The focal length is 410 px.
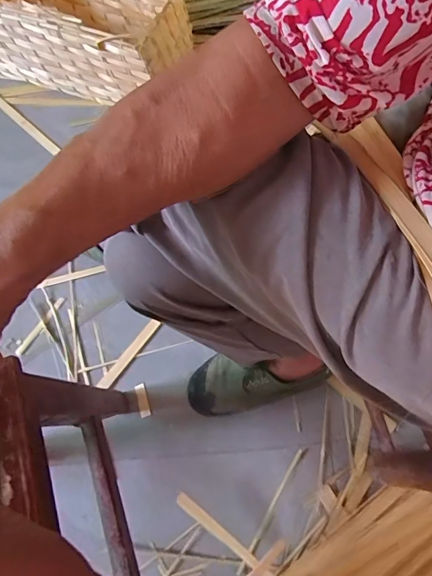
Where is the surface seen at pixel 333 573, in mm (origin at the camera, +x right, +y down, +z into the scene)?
(169, 384, 623)

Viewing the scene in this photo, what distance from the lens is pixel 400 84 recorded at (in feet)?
0.76

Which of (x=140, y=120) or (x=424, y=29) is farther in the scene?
(x=140, y=120)

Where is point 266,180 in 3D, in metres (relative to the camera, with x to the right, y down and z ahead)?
(0.034, -0.072, 0.263)

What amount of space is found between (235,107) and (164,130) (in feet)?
0.14

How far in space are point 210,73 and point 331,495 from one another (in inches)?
25.40

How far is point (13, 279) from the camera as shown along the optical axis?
0.22 metres

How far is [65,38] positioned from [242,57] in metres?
0.71

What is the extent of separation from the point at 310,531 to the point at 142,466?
0.27 meters

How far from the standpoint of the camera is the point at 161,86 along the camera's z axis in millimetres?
220

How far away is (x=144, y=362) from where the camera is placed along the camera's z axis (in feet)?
2.45

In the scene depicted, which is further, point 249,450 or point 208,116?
point 249,450

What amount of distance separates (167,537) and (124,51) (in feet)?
2.60

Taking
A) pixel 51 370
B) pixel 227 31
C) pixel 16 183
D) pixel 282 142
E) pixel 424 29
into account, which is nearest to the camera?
pixel 424 29

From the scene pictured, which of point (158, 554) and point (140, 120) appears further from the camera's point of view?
point (158, 554)

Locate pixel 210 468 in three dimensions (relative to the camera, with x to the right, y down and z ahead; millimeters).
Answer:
(-1, 270, 700)

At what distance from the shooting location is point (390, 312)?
0.25m

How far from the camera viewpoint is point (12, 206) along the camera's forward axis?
21.9 centimetres

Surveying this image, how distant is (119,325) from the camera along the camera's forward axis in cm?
77.1

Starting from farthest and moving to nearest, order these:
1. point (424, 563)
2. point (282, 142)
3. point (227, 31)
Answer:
point (424, 563) > point (282, 142) > point (227, 31)

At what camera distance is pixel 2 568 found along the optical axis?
0.20m

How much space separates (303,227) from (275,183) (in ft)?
0.11

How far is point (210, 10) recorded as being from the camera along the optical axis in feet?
3.10
